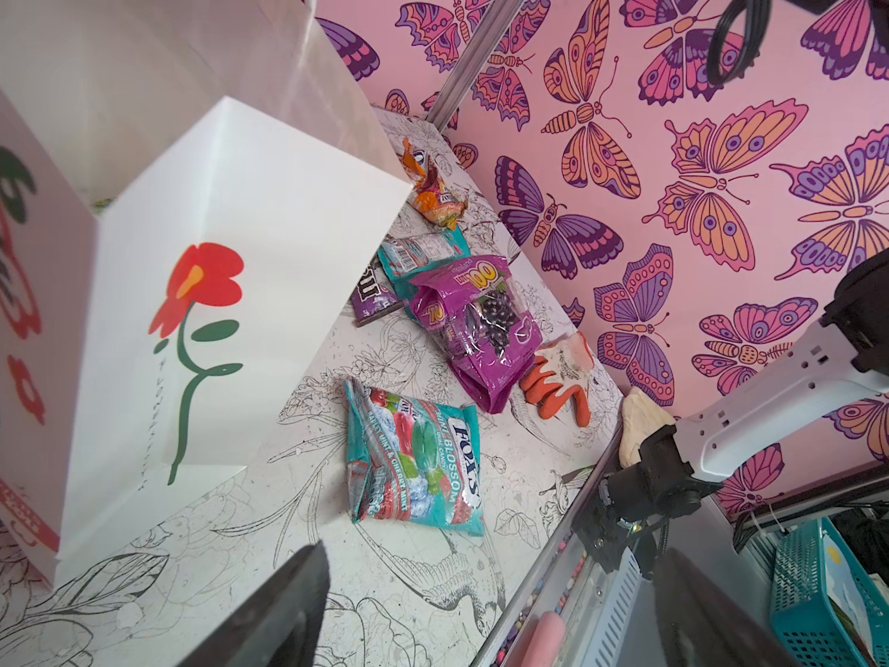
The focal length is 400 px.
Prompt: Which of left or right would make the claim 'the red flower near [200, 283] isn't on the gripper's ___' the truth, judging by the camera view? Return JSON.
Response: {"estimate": "right"}

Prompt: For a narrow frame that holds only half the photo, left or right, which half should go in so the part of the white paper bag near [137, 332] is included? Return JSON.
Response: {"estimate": "left"}

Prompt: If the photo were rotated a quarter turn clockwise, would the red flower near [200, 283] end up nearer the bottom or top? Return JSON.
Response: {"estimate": "top"}

